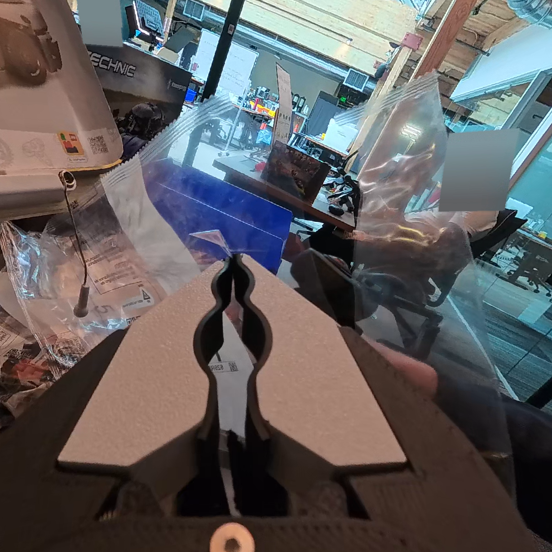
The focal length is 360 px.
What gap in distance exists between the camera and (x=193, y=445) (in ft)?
0.217

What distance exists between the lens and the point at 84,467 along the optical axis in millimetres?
57

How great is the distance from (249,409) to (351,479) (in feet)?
0.073

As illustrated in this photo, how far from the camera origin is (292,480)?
0.225 ft

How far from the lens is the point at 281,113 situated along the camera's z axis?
220.3 cm

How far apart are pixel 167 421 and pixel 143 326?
0.104 feet

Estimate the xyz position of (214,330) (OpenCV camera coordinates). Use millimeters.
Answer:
(-19, 16, 100)

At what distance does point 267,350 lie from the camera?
90 millimetres

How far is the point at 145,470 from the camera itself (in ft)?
0.196

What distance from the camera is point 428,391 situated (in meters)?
0.155

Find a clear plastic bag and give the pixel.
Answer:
(405, 202)

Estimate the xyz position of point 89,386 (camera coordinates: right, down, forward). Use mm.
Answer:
(-41, 24, 73)

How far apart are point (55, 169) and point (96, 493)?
0.232 m

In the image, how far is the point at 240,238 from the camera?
0.207m
